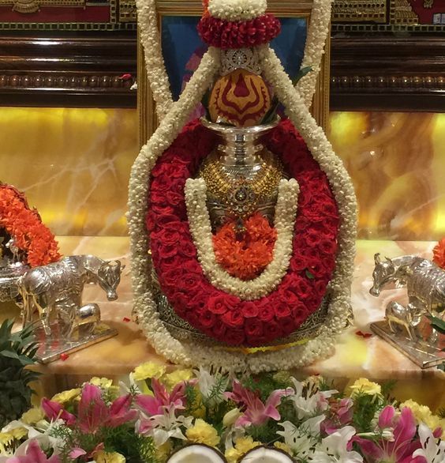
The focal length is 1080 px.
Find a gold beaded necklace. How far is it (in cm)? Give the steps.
Position in the image: (241, 186)
Edge pixels: (206, 184), (277, 188)
Apparent size = √((277 − 206)² + (188 − 184)²) = 71 px
Real size ≈ 13.1 cm
Depth = focal length × real size ÷ apparent size = 1080 × 13.1 ÷ 71 = 199.3 cm
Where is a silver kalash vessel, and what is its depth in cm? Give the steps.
Position in the image: (241, 175)
Edge pixels: (240, 229), (242, 127)
Apparent size = √((242 − 240)² + (229 − 127)²) = 102 px
Real size ≈ 18.7 cm
Depth = focal length × real size ÷ apparent size = 1080 × 18.7 ÷ 102 = 198.0 cm
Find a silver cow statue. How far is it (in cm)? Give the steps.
Position in the image: (67, 293)
Edge pixels: (23, 314), (123, 267)
Apparent size = √((123 − 23)² + (314 − 267)²) = 110 px
Real size ≈ 21.1 cm
Depth = focal length × real size ÷ apparent size = 1080 × 21.1 ÷ 110 = 207.2 cm
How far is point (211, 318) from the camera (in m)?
1.918
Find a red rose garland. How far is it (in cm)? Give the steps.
Position in the image: (185, 257)
Edge pixels: (178, 137), (292, 331)
Apparent size = √((292 − 178)² + (331 − 137)²) = 225 px
Real size ≈ 40.7 cm
Depth = focal length × real size ÷ apparent size = 1080 × 40.7 ÷ 225 = 195.4 cm
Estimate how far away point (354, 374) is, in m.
1.990
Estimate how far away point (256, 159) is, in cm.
201.2
